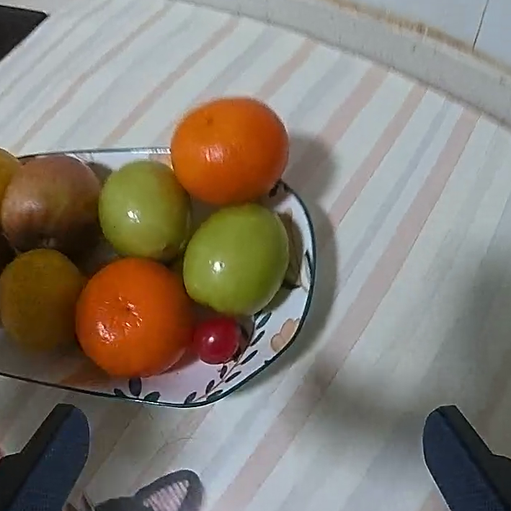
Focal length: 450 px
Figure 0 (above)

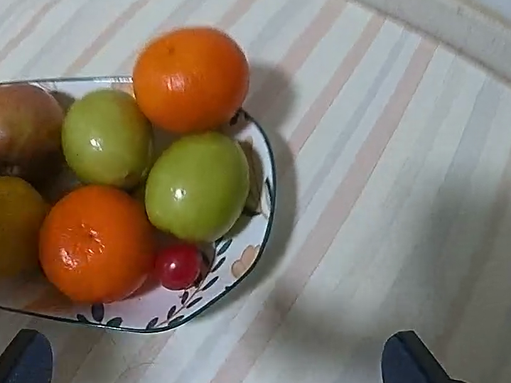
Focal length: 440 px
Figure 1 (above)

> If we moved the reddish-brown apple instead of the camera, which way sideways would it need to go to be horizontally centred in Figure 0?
Right
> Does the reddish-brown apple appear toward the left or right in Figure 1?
Left
